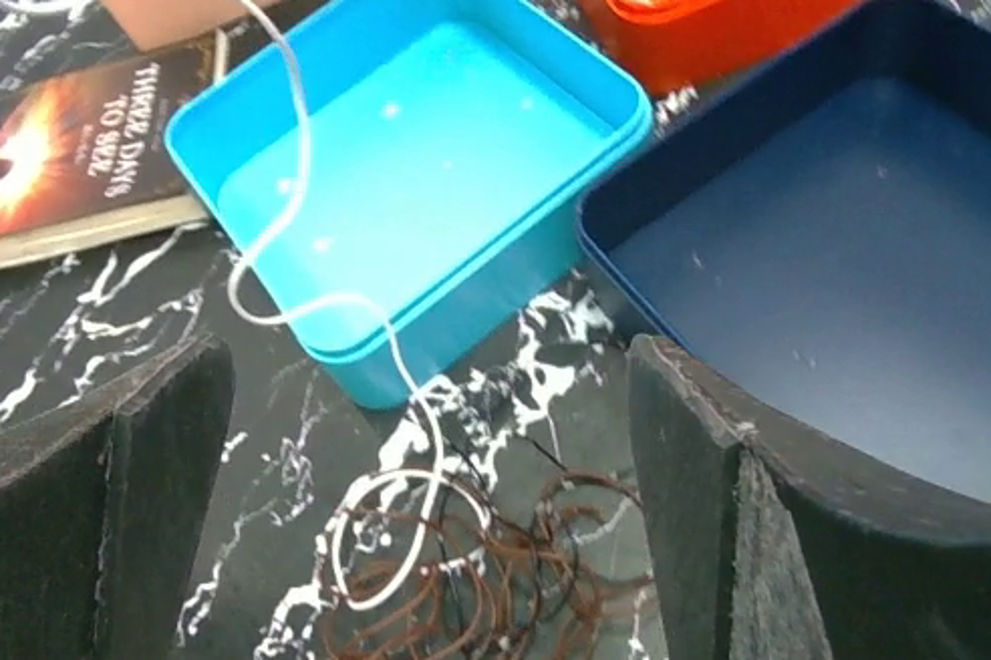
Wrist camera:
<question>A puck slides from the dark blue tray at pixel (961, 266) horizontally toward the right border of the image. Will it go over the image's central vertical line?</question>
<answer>no</answer>
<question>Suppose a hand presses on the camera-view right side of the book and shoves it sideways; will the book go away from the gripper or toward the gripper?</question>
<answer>away from the gripper</answer>
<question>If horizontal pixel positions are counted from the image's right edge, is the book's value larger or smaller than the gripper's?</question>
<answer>larger</answer>
